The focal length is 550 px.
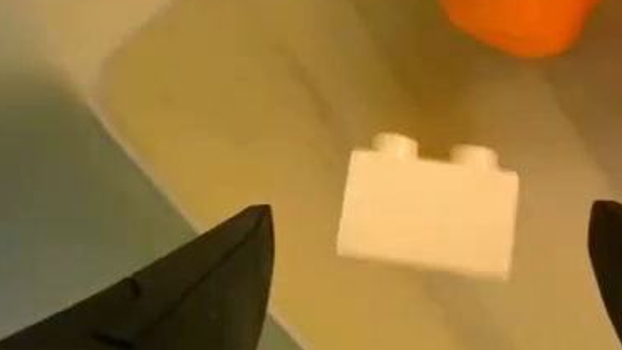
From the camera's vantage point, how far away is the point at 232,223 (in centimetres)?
9.9

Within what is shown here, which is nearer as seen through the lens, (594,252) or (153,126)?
(594,252)

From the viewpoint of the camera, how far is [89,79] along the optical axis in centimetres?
14.1

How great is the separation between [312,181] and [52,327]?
80 millimetres

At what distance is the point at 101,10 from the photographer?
13.3 cm

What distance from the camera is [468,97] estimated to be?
0.398 ft

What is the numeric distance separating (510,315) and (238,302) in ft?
0.287

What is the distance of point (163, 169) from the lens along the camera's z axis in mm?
148

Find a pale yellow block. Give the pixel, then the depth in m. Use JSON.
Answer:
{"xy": [426, 205], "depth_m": 0.097}

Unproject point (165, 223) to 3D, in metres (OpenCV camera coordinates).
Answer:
(-0.038, 0.013, 0.156)

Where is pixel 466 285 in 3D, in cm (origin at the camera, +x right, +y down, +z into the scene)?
(4.2, 3.0, 14.4)

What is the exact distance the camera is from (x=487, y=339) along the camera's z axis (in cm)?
15.0

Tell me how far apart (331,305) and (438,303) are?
1.18 inches

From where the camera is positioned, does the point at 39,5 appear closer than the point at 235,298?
No

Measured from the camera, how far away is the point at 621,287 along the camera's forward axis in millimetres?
89

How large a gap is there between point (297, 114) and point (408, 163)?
0.043 metres

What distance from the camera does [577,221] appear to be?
0.129 m

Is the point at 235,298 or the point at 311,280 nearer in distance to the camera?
the point at 235,298
